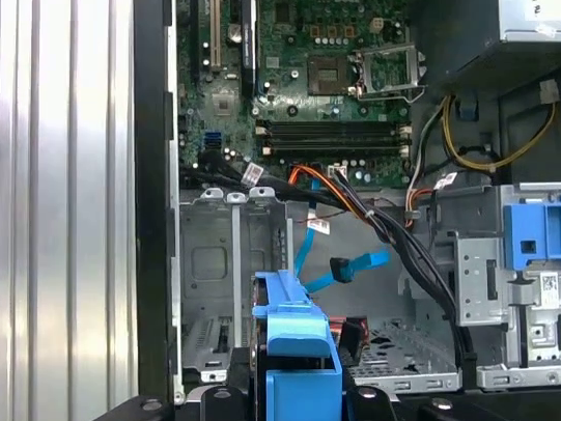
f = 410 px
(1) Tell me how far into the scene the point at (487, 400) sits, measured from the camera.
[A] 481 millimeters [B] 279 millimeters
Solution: B
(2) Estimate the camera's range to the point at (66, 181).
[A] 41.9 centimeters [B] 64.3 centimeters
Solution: A
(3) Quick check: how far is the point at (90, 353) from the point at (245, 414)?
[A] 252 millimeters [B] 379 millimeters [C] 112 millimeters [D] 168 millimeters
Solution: B
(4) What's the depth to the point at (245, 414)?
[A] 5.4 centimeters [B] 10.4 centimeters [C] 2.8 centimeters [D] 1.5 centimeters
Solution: B
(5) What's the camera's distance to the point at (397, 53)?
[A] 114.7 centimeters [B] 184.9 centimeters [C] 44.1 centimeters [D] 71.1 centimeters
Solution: C
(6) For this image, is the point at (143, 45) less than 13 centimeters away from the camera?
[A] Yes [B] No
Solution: B
